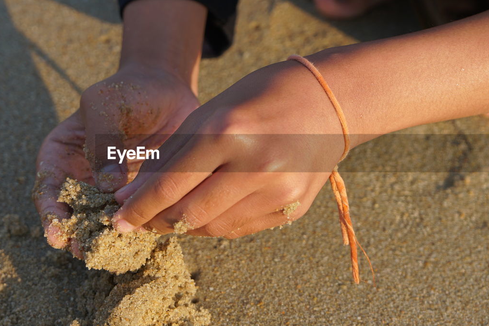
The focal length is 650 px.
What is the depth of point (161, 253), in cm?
40.3
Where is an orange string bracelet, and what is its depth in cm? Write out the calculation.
Pixel: (336, 176)
Opposite edges: (310, 62), (358, 282)
Apparent size = sqrt((358 - 310)**2 + (282 - 62)**2) = 225 px
Actual size ~ 13.5 cm
Depth = focal length * actual size / apparent size = 650 * 13.5 / 225 = 39.0 cm
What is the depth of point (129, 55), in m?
0.50
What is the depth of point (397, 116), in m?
0.38
